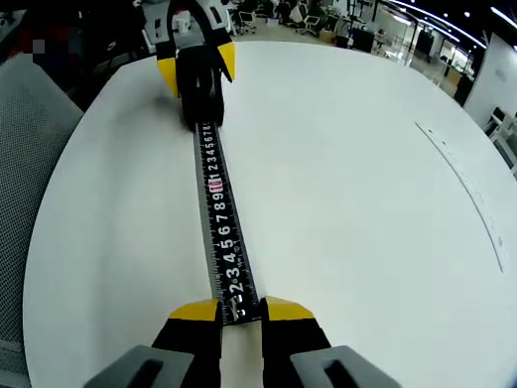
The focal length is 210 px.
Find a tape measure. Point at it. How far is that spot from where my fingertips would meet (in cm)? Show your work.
Where the fingertips would meet: pixel (241, 296), depth: about 12.5 cm
Tape measure: pixel (228, 262), depth: about 12.7 cm
Ahead = object depth - fingertip depth = 12.7 - 12.5 = 0.2 cm
Right of the fingertips: about -0.8 cm
Down from the fingertips: about -2.3 cm
Distance = sqrt(ahead^2 + right^2 + down^2) = sqrt(0.2^2 + (-0.8)^2 + (-2.3)^2) = 2.4 cm
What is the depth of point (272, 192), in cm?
17.4
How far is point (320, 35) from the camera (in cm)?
315.2
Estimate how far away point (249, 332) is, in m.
0.112
